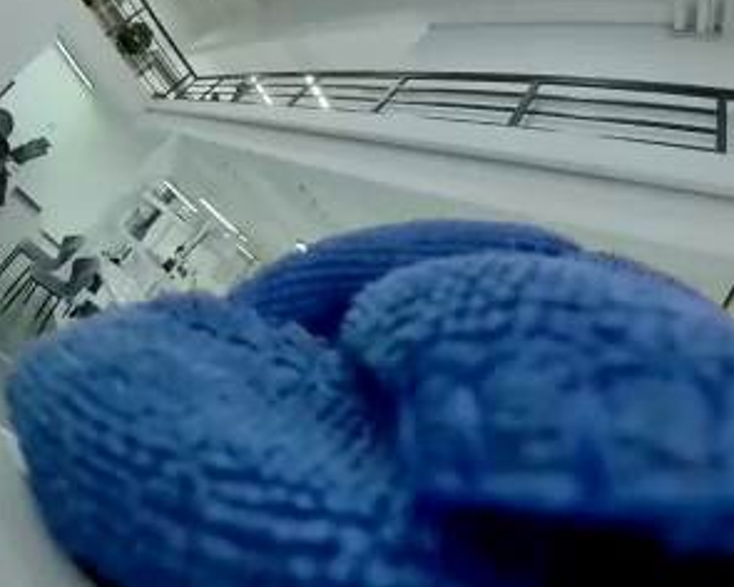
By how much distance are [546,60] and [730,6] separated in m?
1.616

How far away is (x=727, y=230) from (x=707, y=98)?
1.208m

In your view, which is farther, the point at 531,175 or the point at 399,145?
the point at 399,145

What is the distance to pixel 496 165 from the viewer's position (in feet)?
5.732

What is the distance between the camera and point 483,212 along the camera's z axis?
5.630ft

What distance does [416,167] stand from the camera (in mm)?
2029

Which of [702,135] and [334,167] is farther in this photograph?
[334,167]

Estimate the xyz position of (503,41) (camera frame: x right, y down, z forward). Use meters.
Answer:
(1.169, -2.327, 2.797)

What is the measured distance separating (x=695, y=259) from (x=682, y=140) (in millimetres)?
931

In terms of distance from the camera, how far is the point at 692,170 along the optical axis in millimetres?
1093

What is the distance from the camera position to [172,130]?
4195 mm

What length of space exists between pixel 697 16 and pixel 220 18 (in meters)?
7.249

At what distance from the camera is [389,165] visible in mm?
2157

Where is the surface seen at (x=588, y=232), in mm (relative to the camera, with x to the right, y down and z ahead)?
(908, -217, 1373)

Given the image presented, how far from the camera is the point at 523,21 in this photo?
2.731 m

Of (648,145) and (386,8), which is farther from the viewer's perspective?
(386,8)

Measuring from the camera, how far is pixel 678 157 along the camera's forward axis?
45.13 inches

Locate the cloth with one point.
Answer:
[546, 463]
